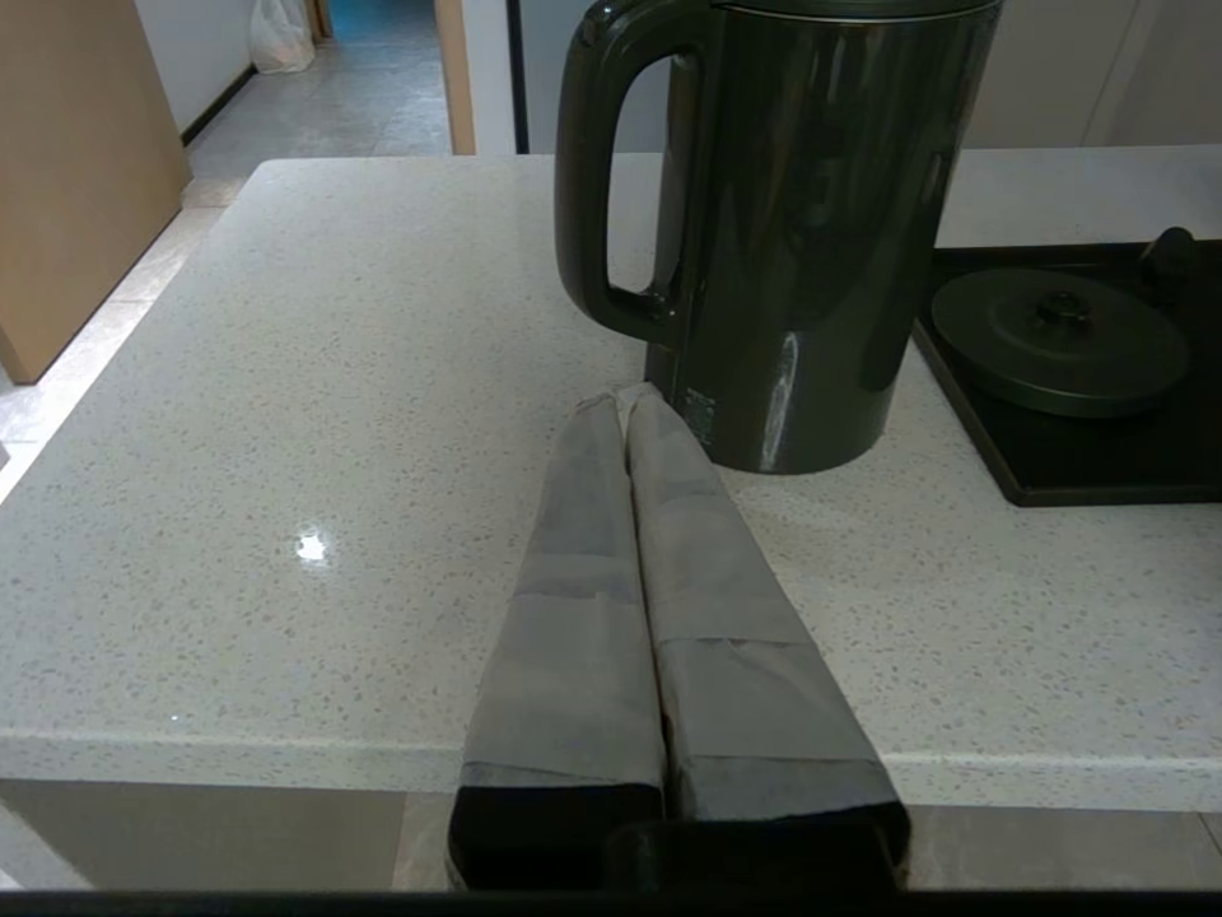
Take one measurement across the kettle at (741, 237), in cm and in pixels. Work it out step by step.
Actual size ≈ 17.2 cm
Edges: (555, 237), (936, 237)
Size in the image = 936 - 555 = 381 px
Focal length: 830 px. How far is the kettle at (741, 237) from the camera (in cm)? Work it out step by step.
Depth = focal length * actual size / size in the image = 830 * 17.2 / 381 = 37.5 cm
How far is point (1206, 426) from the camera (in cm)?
45.9
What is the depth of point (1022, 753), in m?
0.33
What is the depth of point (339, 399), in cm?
52.6
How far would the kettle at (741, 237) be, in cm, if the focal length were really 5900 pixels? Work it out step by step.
Depth = focal length * actual size / size in the image = 5900 * 17.2 / 381 = 266.4 cm
